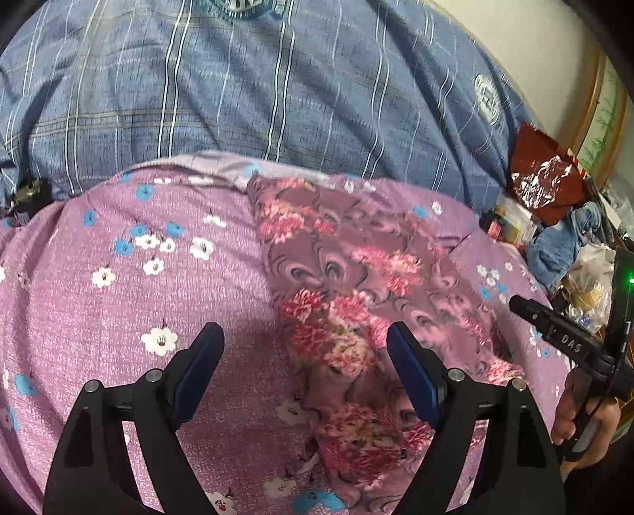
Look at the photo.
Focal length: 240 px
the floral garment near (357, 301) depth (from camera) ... 15 cm.
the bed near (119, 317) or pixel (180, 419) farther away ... The bed near (119, 317).
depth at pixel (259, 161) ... 26 cm.
